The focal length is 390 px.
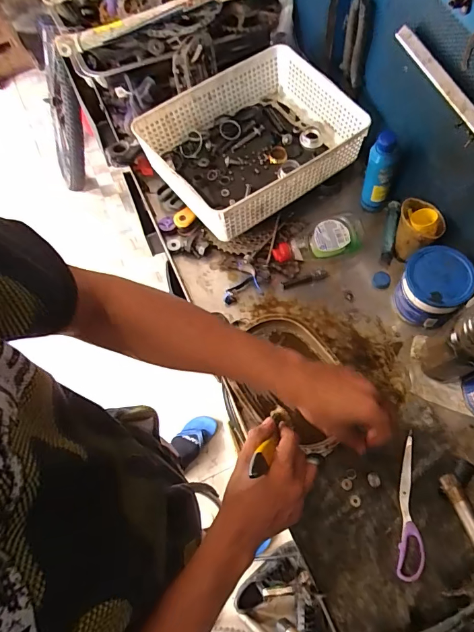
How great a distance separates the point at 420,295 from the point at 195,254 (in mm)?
388

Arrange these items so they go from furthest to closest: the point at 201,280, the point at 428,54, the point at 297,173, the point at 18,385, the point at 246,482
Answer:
1. the point at 201,280
2. the point at 297,173
3. the point at 428,54
4. the point at 246,482
5. the point at 18,385

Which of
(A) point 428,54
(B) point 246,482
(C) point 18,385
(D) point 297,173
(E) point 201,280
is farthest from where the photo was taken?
(E) point 201,280

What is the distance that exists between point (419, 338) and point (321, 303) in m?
0.17

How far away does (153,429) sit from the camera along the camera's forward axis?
64.8cm

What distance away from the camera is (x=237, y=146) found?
73.8 cm

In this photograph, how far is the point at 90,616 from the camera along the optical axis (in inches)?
10.81

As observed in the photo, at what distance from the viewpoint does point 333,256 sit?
0.69m

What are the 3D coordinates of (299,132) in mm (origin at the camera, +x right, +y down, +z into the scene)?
(127, -339, 733)

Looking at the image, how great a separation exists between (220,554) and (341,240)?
1.638ft

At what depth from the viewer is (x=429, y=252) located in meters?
0.56

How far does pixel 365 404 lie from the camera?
1.367 feet

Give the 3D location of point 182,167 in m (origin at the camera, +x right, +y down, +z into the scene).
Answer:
(-0.086, -0.265, 0.743)

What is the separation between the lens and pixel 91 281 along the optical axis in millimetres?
419

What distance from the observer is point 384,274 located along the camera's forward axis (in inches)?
25.40

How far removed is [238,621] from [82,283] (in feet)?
3.74

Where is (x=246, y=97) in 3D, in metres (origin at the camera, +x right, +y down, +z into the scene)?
(0.031, -0.407, 0.764)

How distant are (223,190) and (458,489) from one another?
59.7 centimetres

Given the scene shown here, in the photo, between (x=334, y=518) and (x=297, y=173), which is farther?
(x=297, y=173)

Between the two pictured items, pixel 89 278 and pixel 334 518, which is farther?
pixel 334 518

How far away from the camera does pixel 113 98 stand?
87.3 centimetres

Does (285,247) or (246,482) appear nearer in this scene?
(246,482)

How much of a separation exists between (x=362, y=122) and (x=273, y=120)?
17.2 cm
